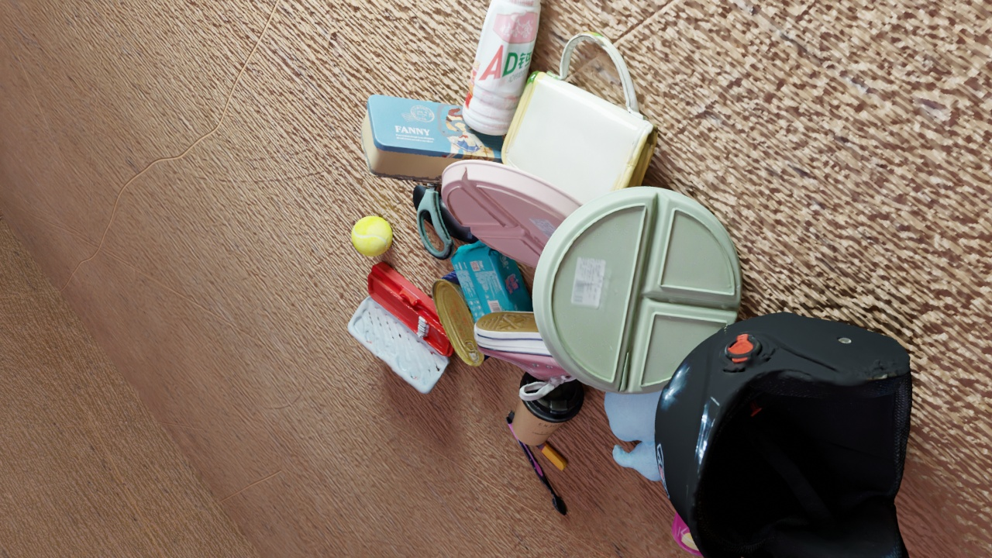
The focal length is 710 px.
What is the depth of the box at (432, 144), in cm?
86.9
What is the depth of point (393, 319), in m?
1.169
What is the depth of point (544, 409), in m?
0.985
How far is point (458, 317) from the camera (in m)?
1.060
